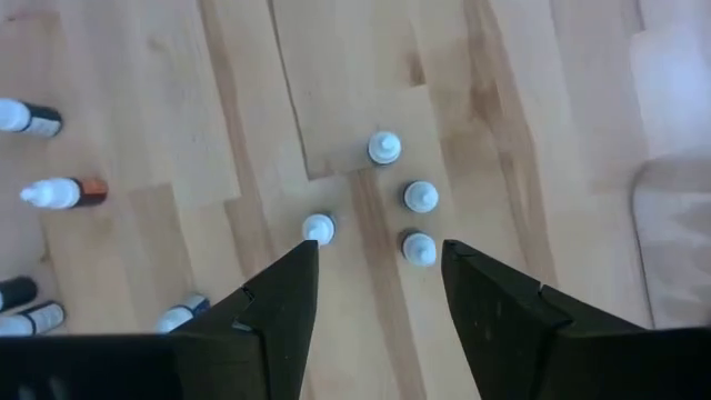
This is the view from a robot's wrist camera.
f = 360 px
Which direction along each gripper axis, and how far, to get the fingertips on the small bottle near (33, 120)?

Left by 20.0 cm, up by 2.5 cm, forward by 11.8 cm.

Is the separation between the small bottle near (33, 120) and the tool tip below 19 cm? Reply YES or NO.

NO.

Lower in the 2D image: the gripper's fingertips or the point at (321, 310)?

The point at (321, 310).

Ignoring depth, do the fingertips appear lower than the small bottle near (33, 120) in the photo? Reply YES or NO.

YES.

